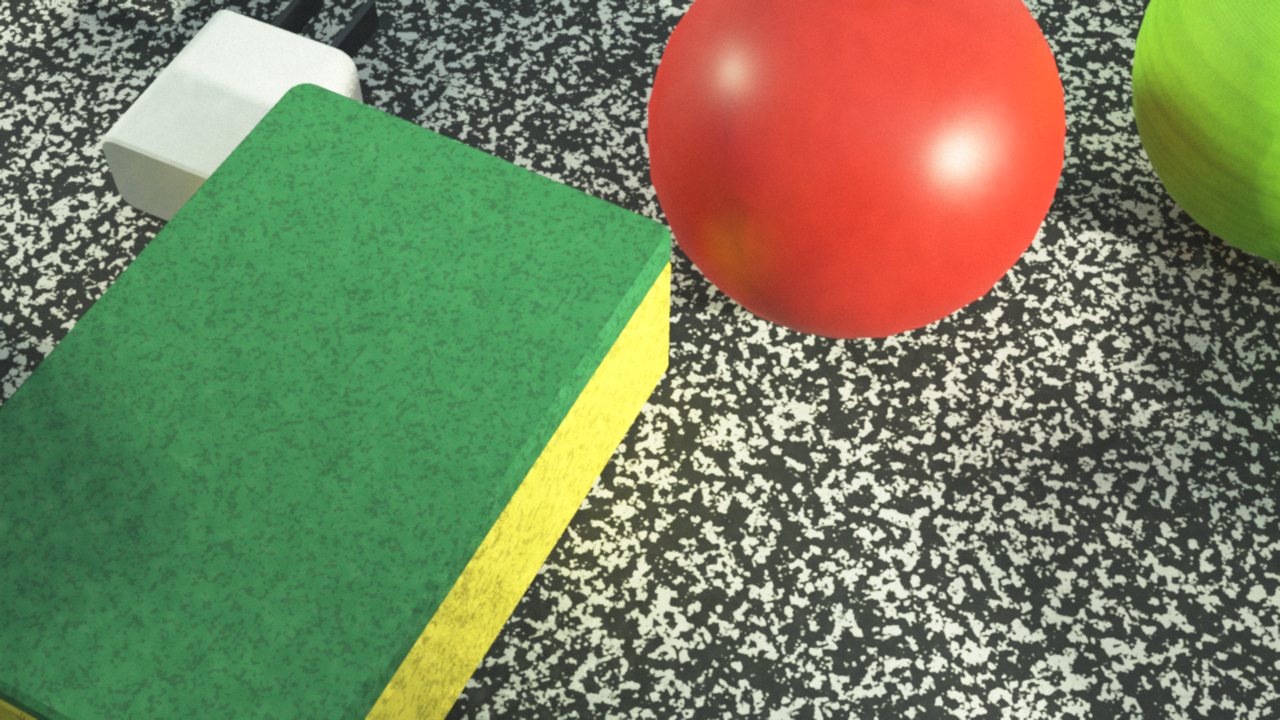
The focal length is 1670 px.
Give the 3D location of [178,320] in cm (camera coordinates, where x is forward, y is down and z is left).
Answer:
(24.1, -0.6, 6.7)

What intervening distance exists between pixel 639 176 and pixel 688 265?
2.2 centimetres

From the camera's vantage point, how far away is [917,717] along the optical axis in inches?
9.58

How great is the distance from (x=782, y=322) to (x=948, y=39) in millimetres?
52

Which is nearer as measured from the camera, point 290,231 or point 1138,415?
point 290,231

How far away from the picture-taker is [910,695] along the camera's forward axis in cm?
24.5

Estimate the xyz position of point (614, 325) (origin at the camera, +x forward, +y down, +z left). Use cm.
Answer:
(24.2, -0.5, 0.4)

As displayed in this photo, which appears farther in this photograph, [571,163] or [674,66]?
[571,163]

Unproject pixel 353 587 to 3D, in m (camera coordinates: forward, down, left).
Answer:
(0.216, 0.029, 0.037)

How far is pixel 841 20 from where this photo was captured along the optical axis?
0.241m

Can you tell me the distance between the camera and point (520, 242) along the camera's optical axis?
0.250 meters

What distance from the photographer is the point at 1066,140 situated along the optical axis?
31.0 cm

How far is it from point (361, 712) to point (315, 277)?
2.70 inches

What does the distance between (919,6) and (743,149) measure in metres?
0.033

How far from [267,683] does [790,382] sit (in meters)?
0.106

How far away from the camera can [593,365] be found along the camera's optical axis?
0.787ft

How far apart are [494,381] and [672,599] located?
0.046 meters

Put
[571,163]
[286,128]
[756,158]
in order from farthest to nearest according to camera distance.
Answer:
[571,163]
[286,128]
[756,158]

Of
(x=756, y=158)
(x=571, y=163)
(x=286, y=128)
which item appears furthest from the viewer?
(x=571, y=163)

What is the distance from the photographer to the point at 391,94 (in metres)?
0.317

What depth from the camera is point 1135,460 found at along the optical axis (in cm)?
26.9

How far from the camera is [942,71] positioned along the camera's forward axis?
9.41 inches
